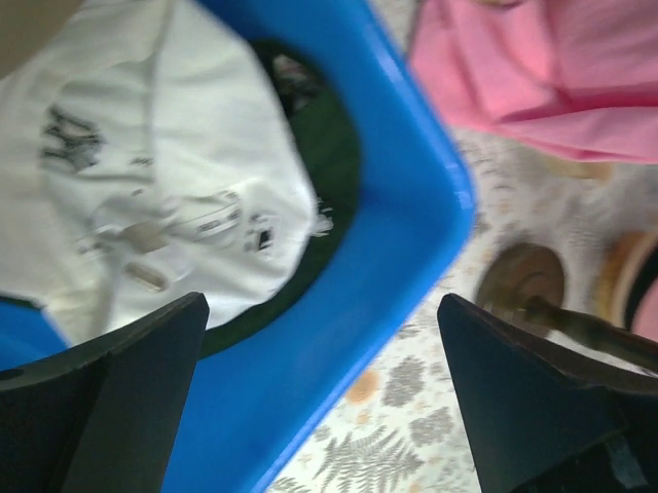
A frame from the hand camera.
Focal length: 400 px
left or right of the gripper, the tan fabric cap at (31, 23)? Left.
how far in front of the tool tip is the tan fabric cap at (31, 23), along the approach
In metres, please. 0.111 m.
